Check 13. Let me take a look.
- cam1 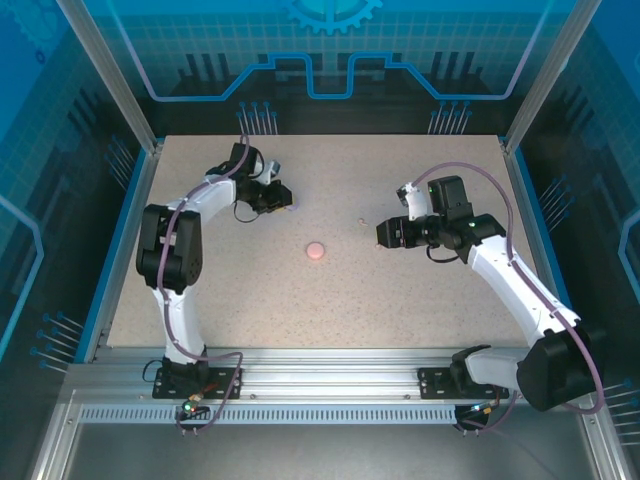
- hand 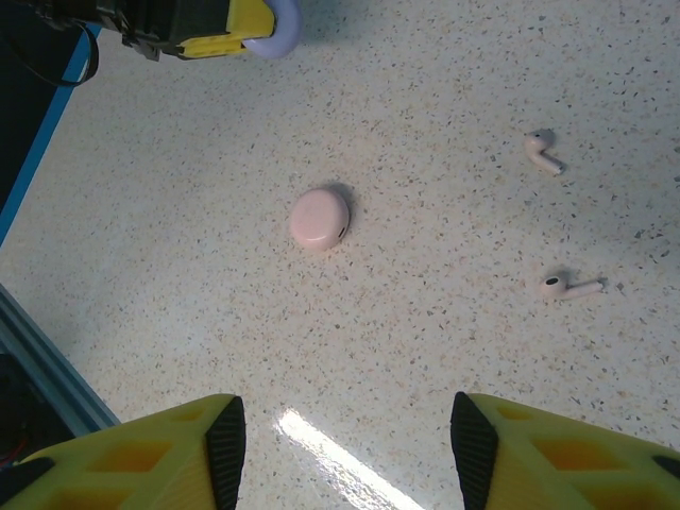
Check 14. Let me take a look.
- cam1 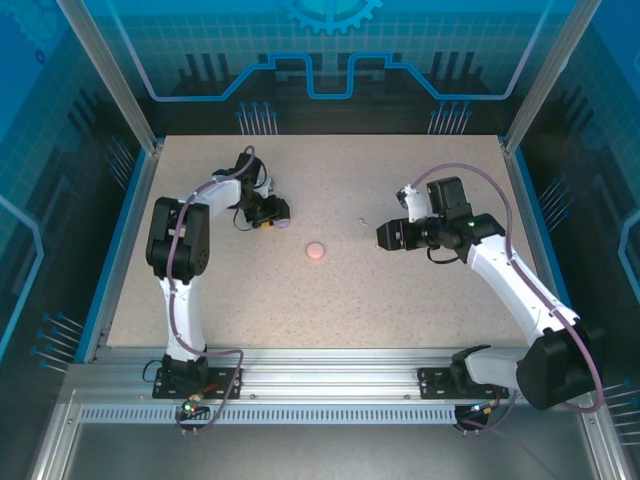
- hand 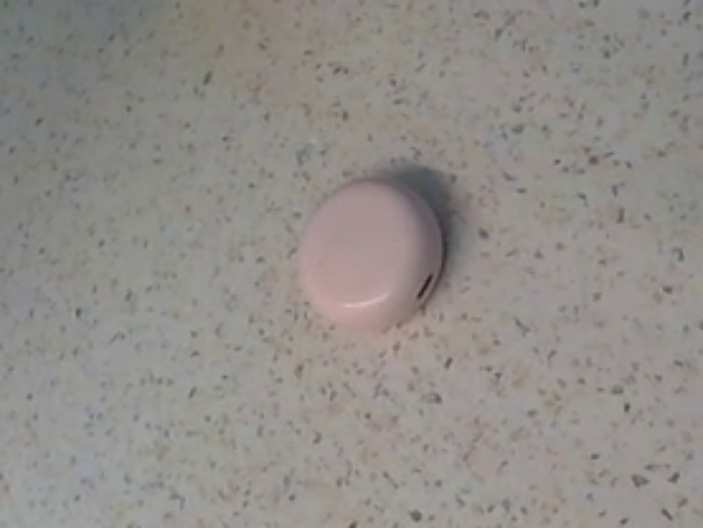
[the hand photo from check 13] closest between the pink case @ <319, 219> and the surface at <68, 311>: the pink case @ <319, 219>
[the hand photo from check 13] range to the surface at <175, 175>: 0.44 m
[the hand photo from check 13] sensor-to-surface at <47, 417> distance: 0.45 m
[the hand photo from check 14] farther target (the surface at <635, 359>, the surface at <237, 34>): the surface at <237, 34>
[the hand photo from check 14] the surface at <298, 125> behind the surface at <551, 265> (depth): 0.07 m
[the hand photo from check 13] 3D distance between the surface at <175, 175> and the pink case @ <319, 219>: 0.21 m
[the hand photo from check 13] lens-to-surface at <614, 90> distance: 0.25 m
